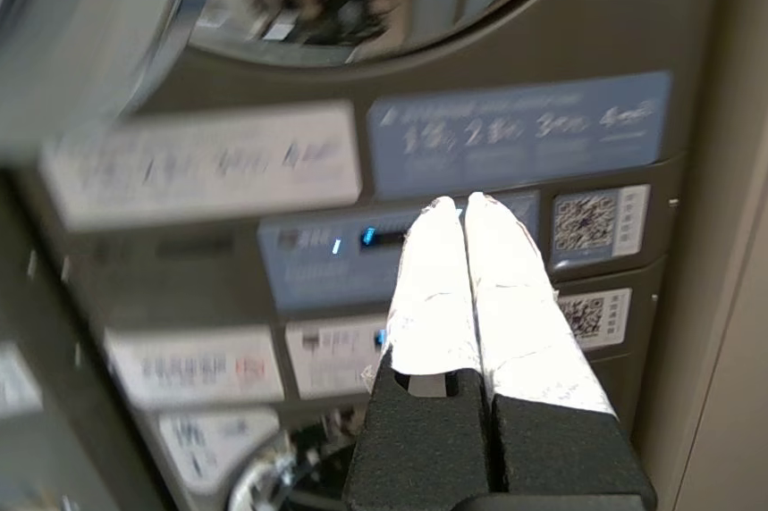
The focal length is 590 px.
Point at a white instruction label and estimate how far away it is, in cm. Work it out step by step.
Pixel: (255, 162)
Endpoints: (45, 182), (356, 150)
Span in the image = sqrt((356 - 45)^2 + (182 - 150)^2) = 313 px
True span: about 28.7 cm
Depth = focal length * true span / span in the image = 590 * 28.7 / 313 = 54.1 cm
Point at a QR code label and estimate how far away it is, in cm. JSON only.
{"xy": [596, 311], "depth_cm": 68.7}
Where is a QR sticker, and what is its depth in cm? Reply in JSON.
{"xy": [585, 213], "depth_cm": 60.6}
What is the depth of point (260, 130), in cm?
51.4
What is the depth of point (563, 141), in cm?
55.6
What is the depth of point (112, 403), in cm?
75.7
